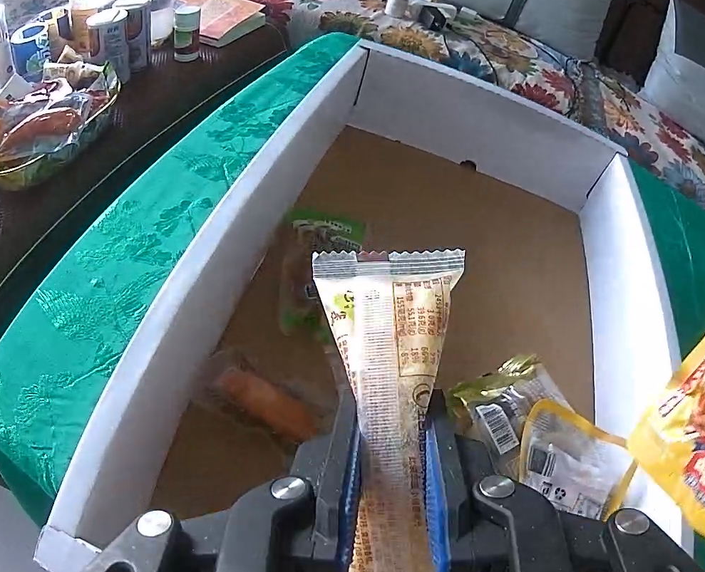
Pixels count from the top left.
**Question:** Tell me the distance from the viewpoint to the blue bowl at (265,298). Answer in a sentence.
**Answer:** I can't tell, because I don't see any blue bowl.

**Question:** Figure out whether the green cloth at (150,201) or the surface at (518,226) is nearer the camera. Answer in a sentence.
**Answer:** The closer one is the green cloth at (150,201).

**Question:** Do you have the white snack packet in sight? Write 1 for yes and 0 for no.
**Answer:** 1

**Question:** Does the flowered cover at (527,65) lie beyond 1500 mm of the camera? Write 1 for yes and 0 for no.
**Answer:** 0

